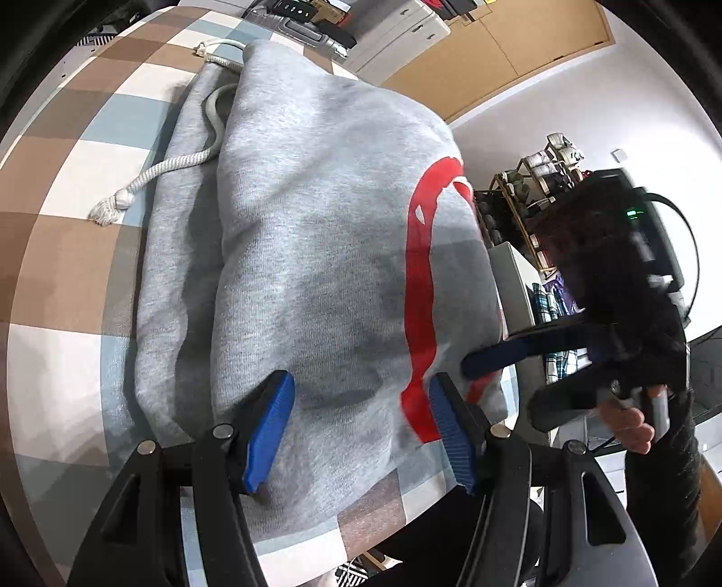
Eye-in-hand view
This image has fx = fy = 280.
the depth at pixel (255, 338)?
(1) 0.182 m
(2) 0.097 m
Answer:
2
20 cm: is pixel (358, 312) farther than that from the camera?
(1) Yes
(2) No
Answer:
2
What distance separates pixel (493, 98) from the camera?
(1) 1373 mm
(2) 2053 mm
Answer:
1
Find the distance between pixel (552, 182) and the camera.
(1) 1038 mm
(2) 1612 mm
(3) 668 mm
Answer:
1
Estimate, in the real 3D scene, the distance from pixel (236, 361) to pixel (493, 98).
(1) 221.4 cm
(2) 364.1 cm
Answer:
1
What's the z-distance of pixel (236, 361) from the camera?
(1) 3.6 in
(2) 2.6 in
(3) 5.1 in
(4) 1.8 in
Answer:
1
